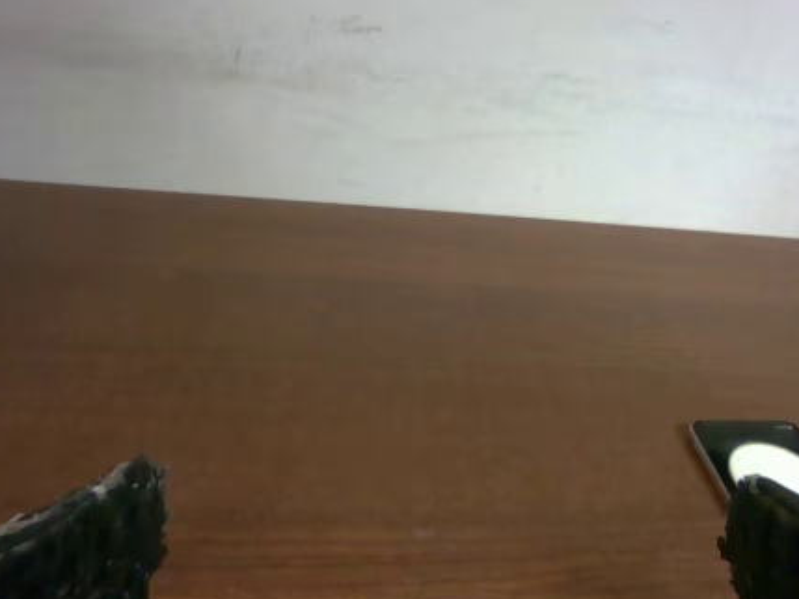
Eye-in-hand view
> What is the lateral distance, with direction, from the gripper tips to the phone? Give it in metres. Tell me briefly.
For the phone: 0.172 m to the right.
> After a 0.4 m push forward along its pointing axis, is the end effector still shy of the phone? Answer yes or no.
No.
